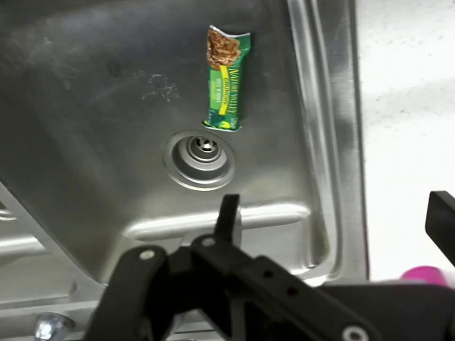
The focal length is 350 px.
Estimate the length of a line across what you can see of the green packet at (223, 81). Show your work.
Physical size ≈ 12.4 cm
Endpoints: (217, 129), (229, 34)
Apparent size = √((229 − 217)² + (129 − 34)²) = 96 px
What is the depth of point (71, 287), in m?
0.568
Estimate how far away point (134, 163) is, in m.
0.540
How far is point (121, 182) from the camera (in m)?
0.564
